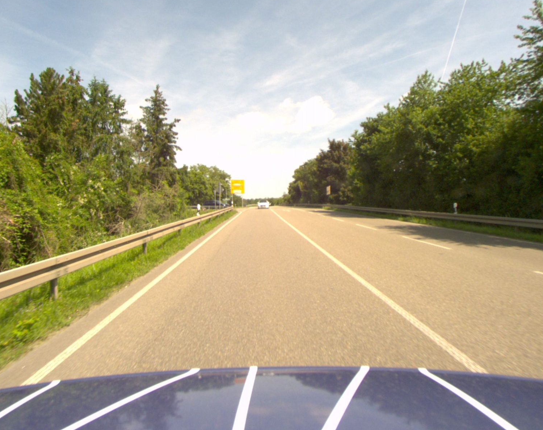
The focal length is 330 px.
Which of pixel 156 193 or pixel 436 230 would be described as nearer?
pixel 436 230

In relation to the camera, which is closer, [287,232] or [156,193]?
[287,232]

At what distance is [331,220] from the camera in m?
22.8

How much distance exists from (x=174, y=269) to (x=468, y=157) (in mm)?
19608

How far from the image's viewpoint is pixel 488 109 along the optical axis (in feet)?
70.4

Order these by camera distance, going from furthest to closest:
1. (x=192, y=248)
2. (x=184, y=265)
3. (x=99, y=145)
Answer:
(x=99, y=145) > (x=192, y=248) > (x=184, y=265)

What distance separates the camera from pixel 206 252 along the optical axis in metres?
10.4

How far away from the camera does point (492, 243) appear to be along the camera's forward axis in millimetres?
12339

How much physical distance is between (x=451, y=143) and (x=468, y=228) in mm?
8648

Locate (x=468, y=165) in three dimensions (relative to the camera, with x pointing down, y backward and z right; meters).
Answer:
(-2.96, -20.00, 11.51)

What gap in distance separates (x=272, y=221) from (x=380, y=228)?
8.03 m

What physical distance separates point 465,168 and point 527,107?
549cm

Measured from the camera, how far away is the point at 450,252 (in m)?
10.1

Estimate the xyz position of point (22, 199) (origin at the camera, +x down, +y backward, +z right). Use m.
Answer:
(-0.45, -8.99, -7.12)

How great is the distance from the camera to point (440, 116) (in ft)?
78.4

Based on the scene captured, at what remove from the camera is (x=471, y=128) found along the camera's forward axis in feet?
68.5

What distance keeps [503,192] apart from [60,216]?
21717mm

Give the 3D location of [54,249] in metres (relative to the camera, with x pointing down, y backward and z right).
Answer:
(1.16, -10.75, -7.35)

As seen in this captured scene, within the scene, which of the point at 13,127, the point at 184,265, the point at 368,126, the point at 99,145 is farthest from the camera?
the point at 368,126

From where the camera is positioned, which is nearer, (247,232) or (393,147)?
(247,232)

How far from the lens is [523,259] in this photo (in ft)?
29.9

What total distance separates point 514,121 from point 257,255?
48.6ft

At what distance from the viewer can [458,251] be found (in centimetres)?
1033
